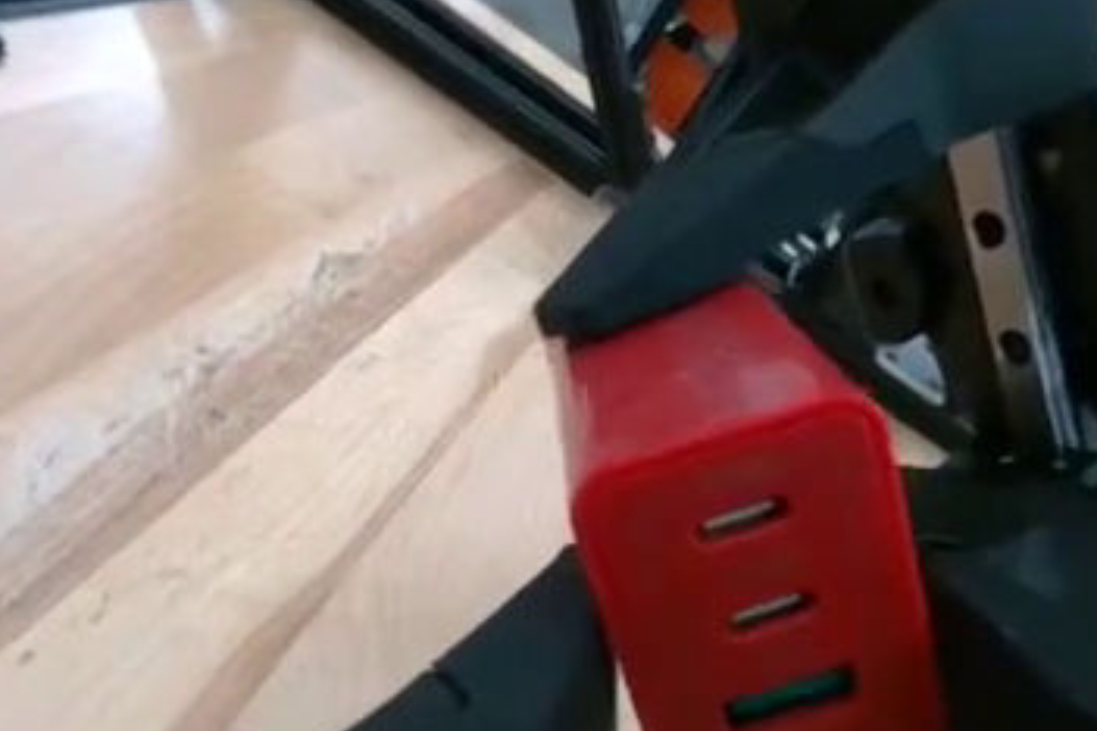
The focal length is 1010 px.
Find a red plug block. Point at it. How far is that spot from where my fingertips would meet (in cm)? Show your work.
Where the fingertips would meet: at (763, 587), depth: about 10.9 cm
Red plug block: at (742, 532), depth: about 8.4 cm
Forward = object depth - fingertip depth = 8.4 - 10.9 = -2.5 cm
Right of the fingertips: about -0.4 cm
Down from the fingertips: about -0.9 cm
Total distance = sqrt(forward^2 + right^2 + down^2) = sqrt((-2.5)^2 + (-0.4)^2 + (-0.9)^2) = 2.7 cm
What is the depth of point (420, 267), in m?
0.415
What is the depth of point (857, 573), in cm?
8.5
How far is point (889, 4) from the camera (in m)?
0.143
